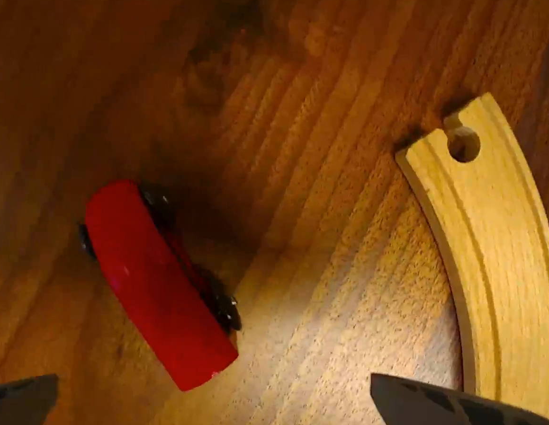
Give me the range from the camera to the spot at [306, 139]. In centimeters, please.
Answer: 17.3 cm
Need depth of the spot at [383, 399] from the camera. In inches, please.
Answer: 4.1 in
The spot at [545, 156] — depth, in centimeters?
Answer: 18.4 cm
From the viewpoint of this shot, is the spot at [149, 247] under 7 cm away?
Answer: no
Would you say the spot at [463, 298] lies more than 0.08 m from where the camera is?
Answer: yes
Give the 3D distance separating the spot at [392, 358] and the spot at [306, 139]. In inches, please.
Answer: 3.5 in
